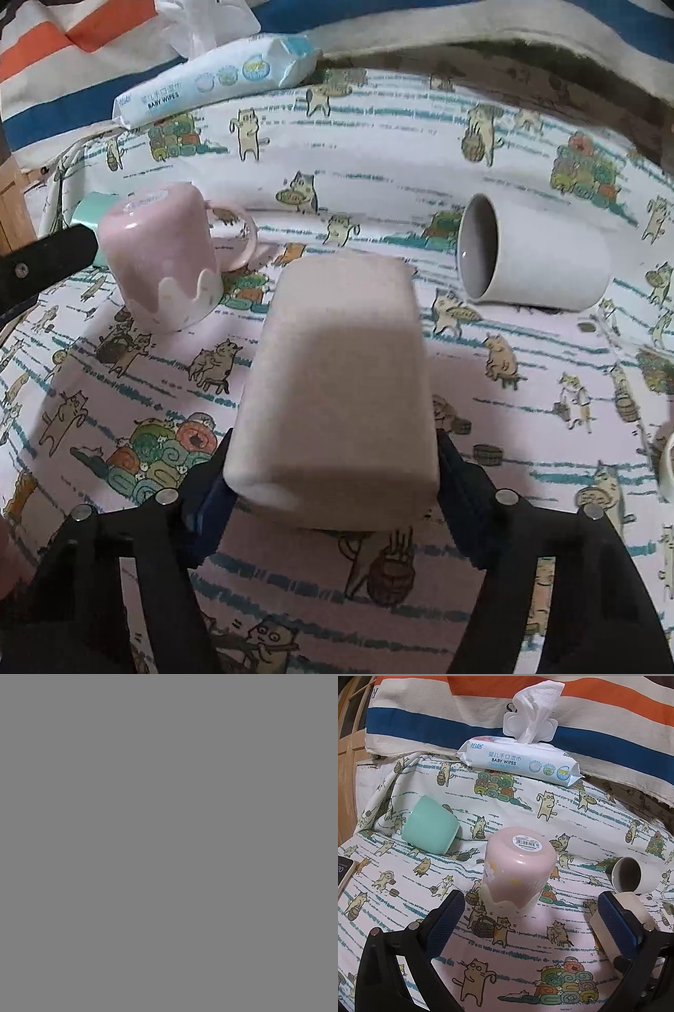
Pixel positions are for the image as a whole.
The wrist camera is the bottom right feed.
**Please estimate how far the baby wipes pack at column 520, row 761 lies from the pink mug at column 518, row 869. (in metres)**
around 0.177 metres

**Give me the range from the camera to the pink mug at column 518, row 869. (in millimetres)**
around 158 millimetres

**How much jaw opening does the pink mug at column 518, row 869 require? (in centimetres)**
around 7.3 centimetres

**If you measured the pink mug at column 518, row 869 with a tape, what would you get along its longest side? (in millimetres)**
around 117 millimetres

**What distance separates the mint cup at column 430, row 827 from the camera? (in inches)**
around 9.0 inches

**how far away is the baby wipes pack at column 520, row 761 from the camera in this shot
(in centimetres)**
around 23.6 centimetres

